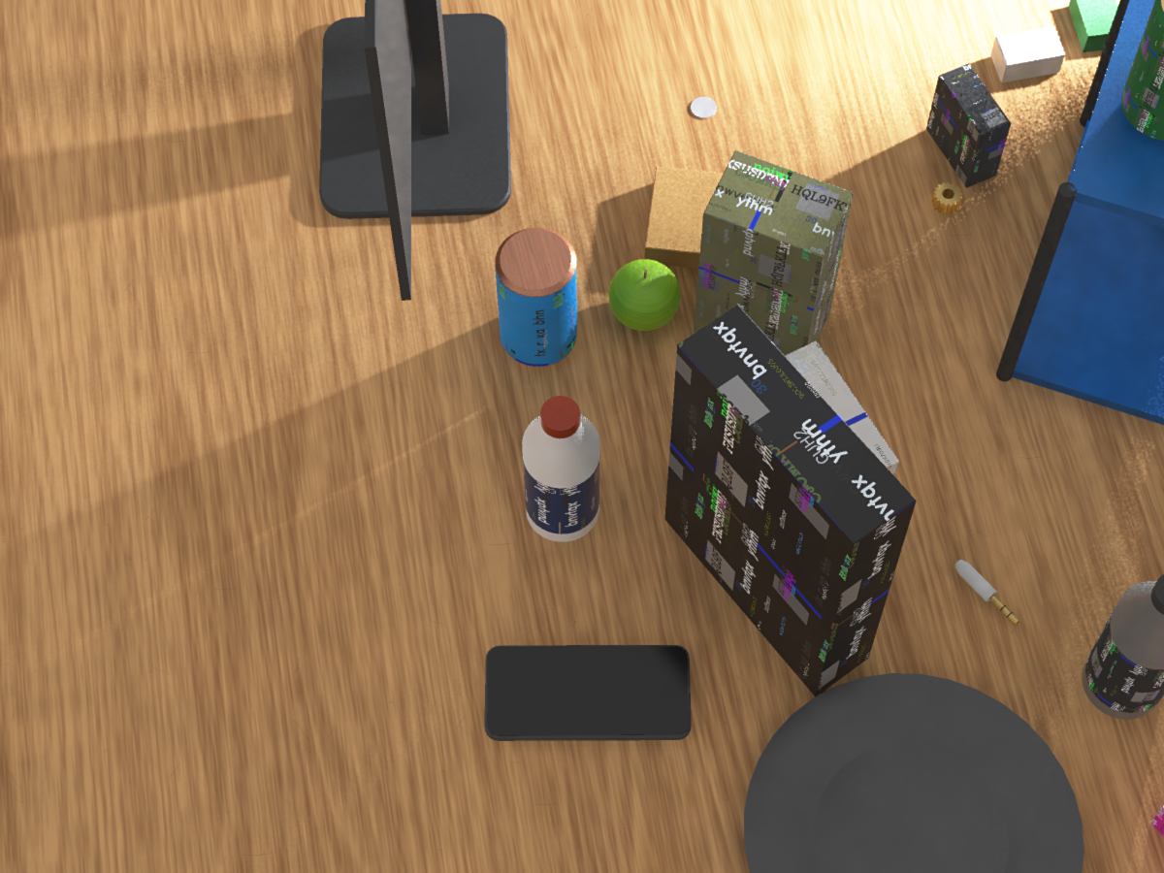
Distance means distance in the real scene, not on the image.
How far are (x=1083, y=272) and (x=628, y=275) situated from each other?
39.9 cm

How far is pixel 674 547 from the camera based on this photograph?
1.765 metres

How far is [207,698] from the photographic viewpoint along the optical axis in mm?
1704

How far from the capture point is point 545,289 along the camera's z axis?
1.738 meters

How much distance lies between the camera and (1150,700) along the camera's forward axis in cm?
166.3

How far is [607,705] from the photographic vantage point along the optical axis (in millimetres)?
1692

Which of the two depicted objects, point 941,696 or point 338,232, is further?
point 338,232

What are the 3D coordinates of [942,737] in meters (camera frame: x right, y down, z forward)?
(0.280, 0.234, 1.680)

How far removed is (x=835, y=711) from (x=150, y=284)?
697mm

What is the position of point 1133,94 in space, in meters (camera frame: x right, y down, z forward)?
(0.406, -0.252, 1.594)

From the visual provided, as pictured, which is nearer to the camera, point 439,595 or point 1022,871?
point 1022,871

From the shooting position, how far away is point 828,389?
68.66 inches

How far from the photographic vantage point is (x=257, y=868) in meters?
1.641

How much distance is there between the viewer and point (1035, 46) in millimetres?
1965

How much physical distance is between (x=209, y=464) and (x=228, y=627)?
0.489ft

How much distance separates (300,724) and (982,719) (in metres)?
0.531
